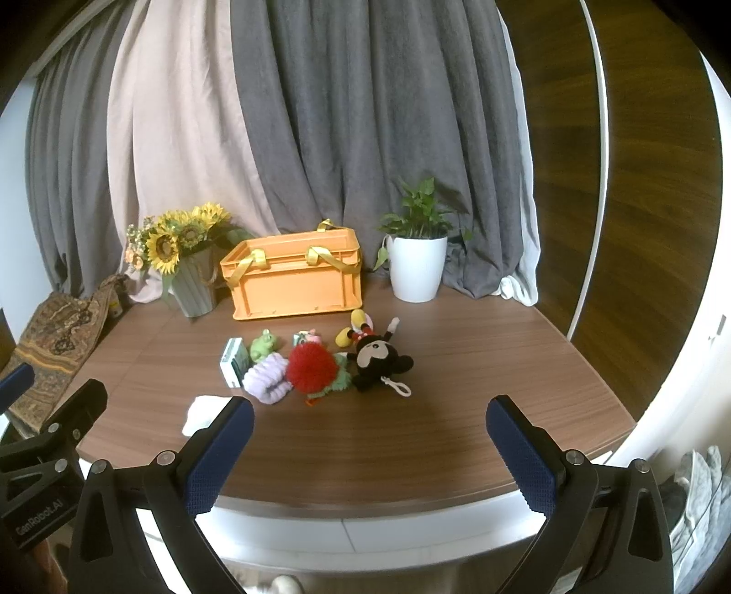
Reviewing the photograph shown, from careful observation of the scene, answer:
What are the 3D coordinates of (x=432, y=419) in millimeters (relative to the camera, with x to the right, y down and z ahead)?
(85, 140, 355)

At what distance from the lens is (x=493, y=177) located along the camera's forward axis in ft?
1.660

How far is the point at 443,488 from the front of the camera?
0.265 metres

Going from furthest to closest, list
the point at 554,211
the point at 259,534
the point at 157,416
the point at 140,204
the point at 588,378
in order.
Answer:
the point at 140,204 > the point at 554,211 > the point at 588,378 > the point at 157,416 > the point at 259,534

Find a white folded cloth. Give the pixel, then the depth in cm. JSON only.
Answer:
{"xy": [201, 411], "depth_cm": 35.2}

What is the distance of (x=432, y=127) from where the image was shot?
51.6cm

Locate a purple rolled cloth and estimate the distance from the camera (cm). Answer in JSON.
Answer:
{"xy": [267, 377], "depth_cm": 37.6}

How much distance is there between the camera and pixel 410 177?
622 millimetres

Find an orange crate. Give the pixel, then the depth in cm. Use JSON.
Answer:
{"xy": [297, 281], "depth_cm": 56.0}

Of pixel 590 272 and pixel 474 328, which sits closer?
pixel 590 272

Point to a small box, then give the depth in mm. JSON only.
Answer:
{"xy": [232, 361], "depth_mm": 392}

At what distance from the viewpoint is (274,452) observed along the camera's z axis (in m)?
0.311

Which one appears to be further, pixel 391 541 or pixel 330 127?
pixel 330 127

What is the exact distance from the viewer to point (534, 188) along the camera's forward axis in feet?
1.742

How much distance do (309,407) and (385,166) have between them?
0.592 meters

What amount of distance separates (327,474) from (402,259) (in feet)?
1.451

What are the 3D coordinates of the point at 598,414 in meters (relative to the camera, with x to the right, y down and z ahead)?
(0.358, 0.156, 0.313)

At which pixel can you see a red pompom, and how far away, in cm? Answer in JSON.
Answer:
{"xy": [310, 368], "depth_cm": 37.5}

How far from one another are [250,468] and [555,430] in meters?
0.408

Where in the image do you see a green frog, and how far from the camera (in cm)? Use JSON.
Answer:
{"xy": [262, 345], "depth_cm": 46.2}

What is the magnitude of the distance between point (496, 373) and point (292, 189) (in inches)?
23.77

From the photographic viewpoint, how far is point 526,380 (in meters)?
0.403

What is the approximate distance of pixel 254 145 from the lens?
607mm
